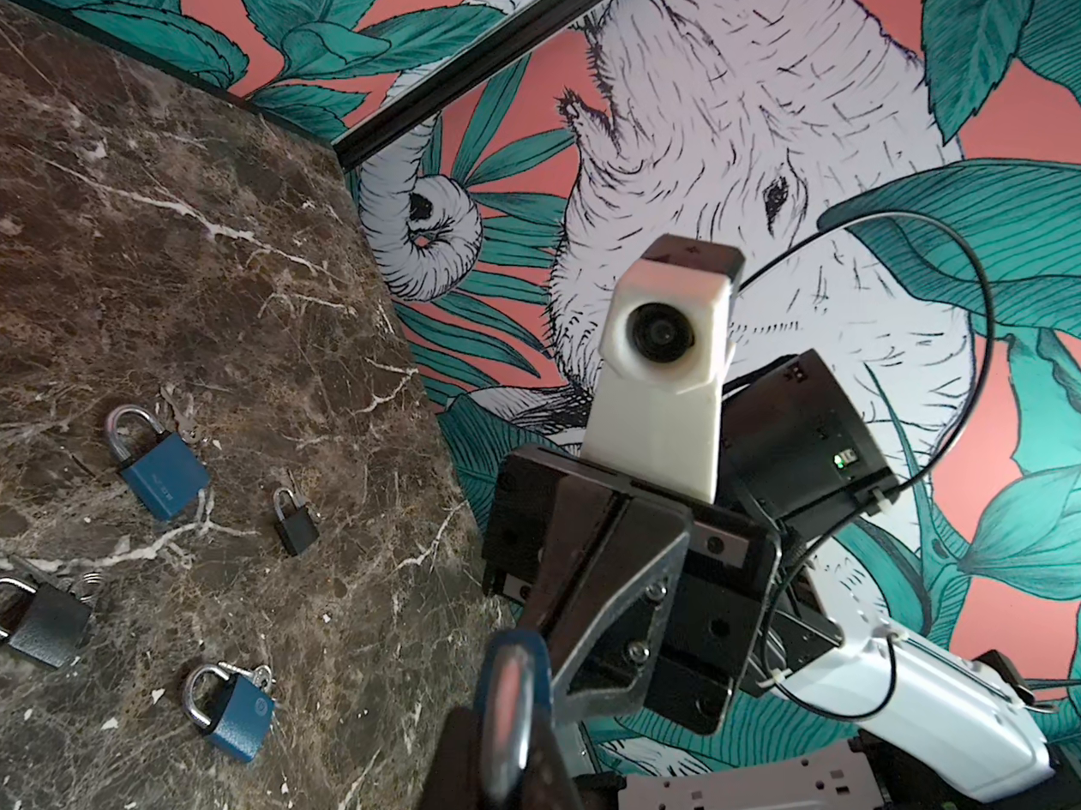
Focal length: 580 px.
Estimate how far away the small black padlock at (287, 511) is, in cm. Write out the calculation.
Real size ≈ 5.2 cm
Edge pixels: (277, 489), (306, 549)
Size in the image = √((306 - 277)² + (549 - 489)²) = 67 px
Depth = focal length · real size / size in the image = 580 · 5.2 / 67 = 45.0 cm
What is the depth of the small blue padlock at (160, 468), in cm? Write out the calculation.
Real size ≈ 7.5 cm
Edge pixels: (113, 409), (190, 504)
Size in the image = √((190 - 113)² + (504 - 409)²) = 122 px
Depth = focal length · real size / size in the image = 580 · 7.5 / 122 = 35.7 cm
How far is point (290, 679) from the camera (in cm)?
41.9
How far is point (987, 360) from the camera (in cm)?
60.5
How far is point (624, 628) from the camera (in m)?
0.187
